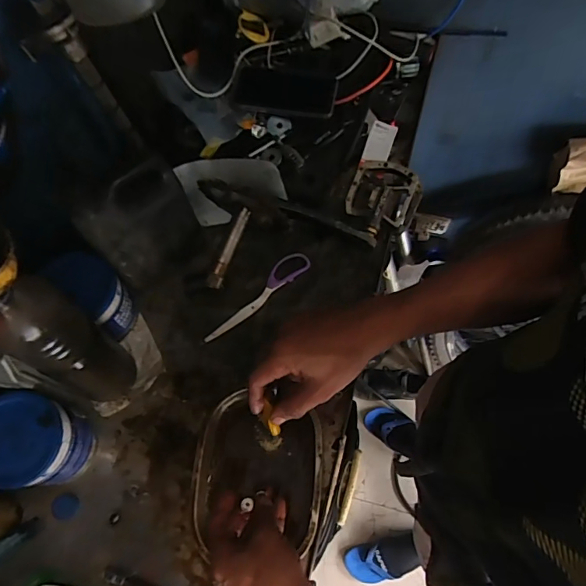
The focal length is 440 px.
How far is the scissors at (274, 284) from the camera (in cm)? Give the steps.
Edges: (204, 342), (307, 256)
Physical size across the line of sight ≈ 19.3 cm
Apparent size = √((307 - 204)² + (342 - 256)²) = 134 px
Distance = focal length · physical size / apparent size = 440 · 19.3 / 134 = 63.4 cm
